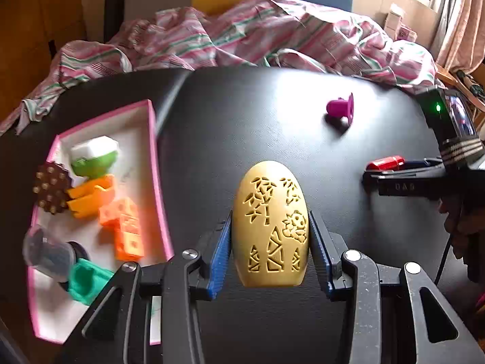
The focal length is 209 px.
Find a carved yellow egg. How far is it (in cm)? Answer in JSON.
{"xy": [270, 224], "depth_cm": 9.8}
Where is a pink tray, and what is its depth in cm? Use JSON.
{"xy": [155, 160], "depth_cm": 19.8}
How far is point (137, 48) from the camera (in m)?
0.53
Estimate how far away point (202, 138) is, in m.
0.28
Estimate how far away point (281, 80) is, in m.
0.41
